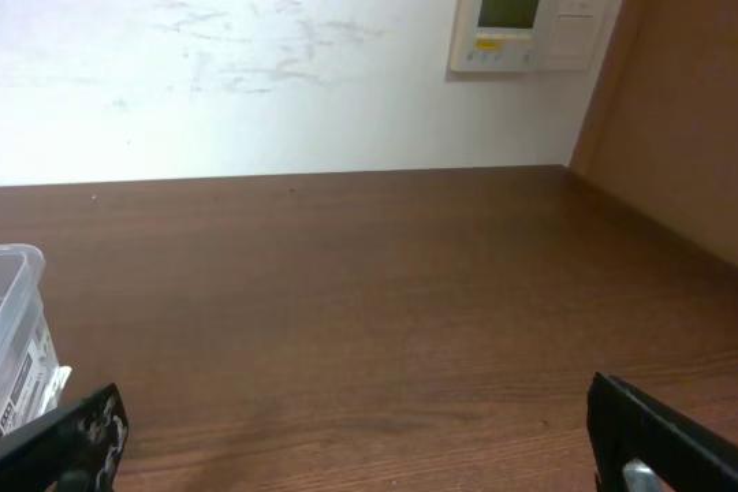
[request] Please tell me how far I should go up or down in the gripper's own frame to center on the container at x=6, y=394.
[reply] Down: 3.2 inches.
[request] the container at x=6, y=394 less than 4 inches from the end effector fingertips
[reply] No.
